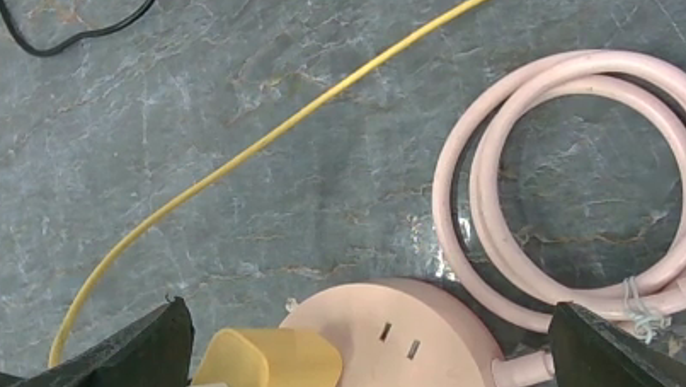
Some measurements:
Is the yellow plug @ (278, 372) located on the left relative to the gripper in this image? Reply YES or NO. YES.
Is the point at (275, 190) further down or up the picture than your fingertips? In the picture, the point at (275, 190) appears further up.
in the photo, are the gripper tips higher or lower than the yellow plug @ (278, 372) In the photo, the gripper tips appear higher than the yellow plug @ (278, 372).
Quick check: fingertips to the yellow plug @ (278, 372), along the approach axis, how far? 2.1 centimeters in the pointing direction.
